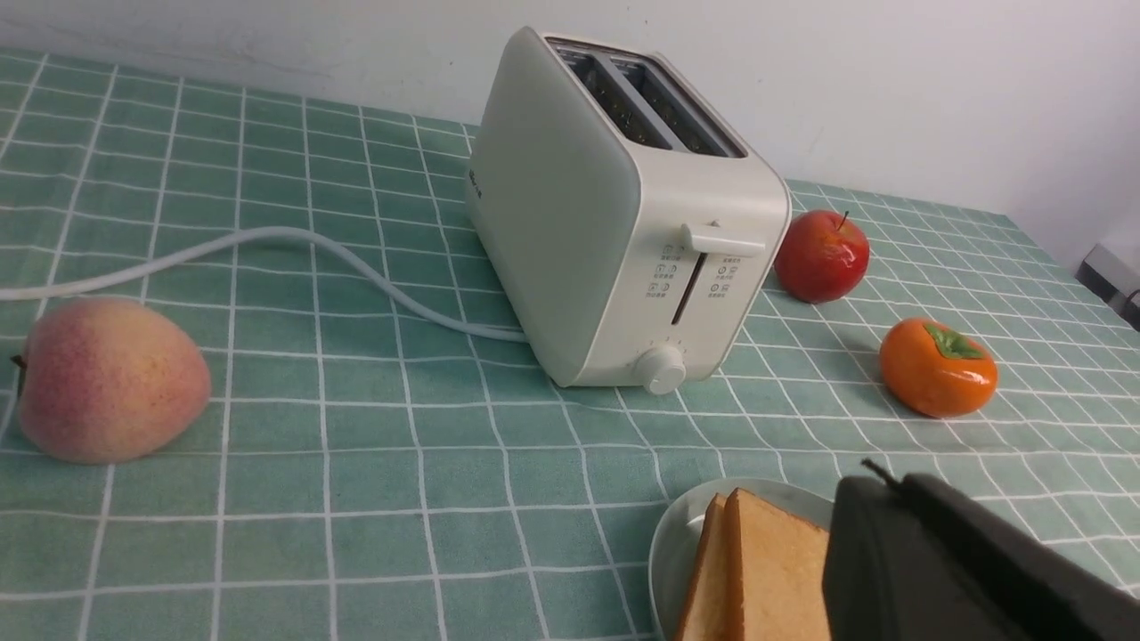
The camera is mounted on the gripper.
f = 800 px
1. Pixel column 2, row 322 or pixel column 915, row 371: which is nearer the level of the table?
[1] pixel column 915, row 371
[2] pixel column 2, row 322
2
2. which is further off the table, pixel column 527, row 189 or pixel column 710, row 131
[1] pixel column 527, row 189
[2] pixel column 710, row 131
2
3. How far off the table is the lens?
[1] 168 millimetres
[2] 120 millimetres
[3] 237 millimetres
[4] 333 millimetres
4
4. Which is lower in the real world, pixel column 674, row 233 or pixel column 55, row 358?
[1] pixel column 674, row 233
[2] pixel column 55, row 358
2
